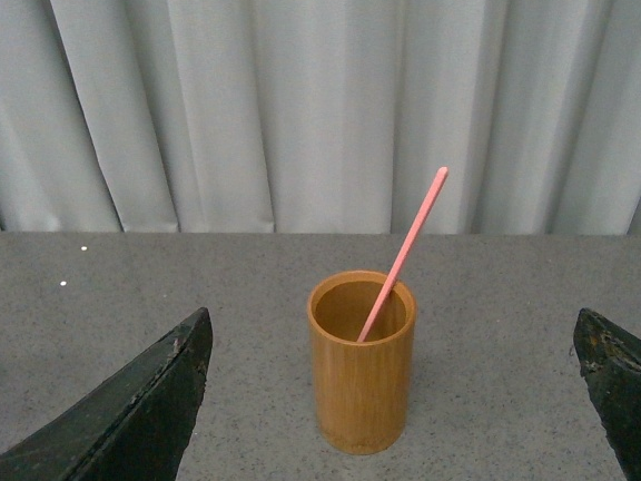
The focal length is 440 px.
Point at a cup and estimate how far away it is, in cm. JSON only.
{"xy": [361, 379], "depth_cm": 30.9}
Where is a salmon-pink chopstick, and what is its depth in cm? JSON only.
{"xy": [442, 173], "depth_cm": 32.6}
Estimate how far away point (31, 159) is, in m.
0.590
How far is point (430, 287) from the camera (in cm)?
53.8
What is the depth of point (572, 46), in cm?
51.5
